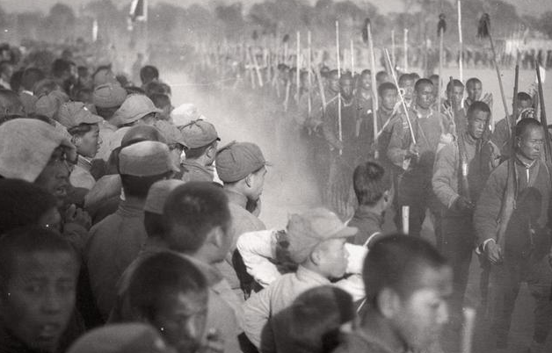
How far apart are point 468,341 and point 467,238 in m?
4.40

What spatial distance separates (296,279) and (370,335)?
0.97m

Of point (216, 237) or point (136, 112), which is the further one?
point (136, 112)

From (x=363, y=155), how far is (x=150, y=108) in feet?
13.6

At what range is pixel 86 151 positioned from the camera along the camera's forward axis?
17.7 feet

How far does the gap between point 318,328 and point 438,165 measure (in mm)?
4304

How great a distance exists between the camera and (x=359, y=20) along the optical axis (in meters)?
36.0

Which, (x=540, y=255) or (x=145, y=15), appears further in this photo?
(x=145, y=15)

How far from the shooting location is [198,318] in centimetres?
233

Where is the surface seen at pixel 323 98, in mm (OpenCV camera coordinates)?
(811, -1320, 11919)

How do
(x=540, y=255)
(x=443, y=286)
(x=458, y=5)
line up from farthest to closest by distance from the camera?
(x=458, y=5) → (x=540, y=255) → (x=443, y=286)

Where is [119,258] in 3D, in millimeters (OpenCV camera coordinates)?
(-743, 389, 3264)

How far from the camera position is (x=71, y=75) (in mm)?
13184

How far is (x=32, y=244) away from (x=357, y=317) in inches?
44.1

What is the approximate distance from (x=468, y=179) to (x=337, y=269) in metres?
3.88

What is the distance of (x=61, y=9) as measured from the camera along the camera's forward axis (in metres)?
61.0

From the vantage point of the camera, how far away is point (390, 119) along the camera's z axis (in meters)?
8.95

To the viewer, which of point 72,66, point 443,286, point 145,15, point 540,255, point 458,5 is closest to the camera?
point 443,286

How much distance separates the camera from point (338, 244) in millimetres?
3002

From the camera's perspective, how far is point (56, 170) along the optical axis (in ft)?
11.2

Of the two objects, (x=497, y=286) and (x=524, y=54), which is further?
(x=524, y=54)

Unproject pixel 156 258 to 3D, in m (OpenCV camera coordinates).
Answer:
(-0.42, 0.29, 2.44)

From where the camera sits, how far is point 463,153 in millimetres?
6479
